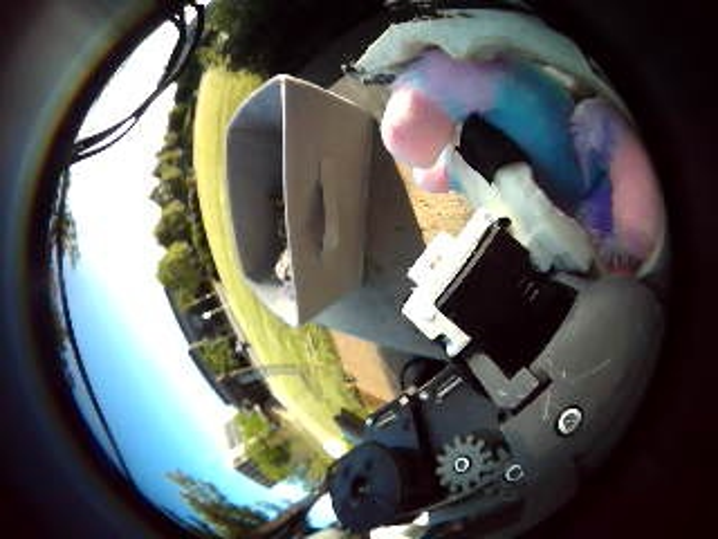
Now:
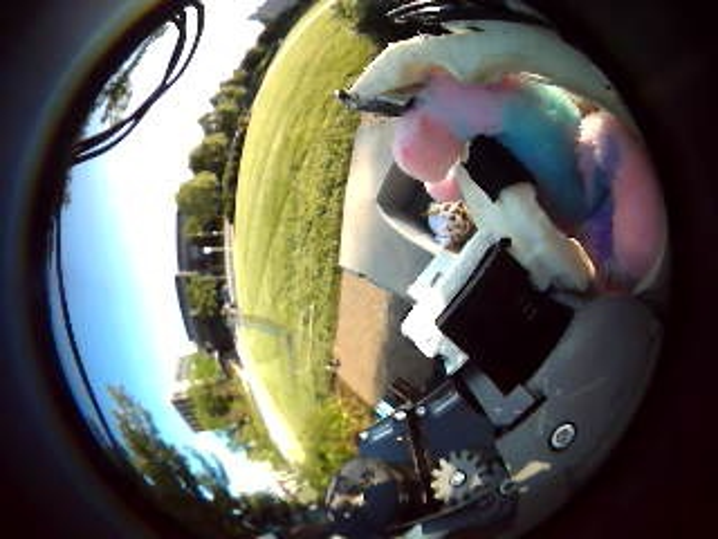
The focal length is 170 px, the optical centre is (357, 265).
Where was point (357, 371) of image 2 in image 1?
[374, 382]
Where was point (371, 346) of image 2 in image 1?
[372, 356]
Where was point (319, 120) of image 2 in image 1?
hidden
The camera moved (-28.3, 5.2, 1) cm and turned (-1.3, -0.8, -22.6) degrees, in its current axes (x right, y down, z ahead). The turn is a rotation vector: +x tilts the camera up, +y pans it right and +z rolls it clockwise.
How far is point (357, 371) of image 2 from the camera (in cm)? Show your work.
Match in image 1: (374, 382)
Lens distortion: too large to triangulate
Depth by eye ≈ 159.0 cm
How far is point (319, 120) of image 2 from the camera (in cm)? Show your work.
Match in image 1: hidden, so can't triangulate
Depth by eye ≈ 167.8 cm
